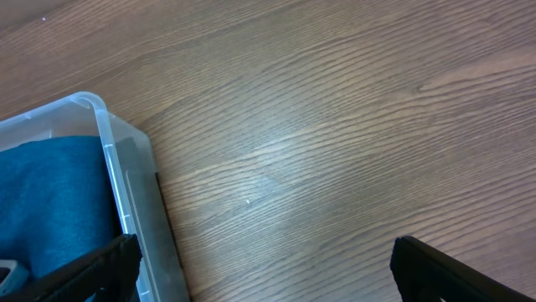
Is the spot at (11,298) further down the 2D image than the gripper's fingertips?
yes
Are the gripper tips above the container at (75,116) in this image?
no
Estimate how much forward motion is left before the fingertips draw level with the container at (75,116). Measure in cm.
25.8
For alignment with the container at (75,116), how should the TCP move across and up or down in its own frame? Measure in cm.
left: 24.5 and down: 3.3
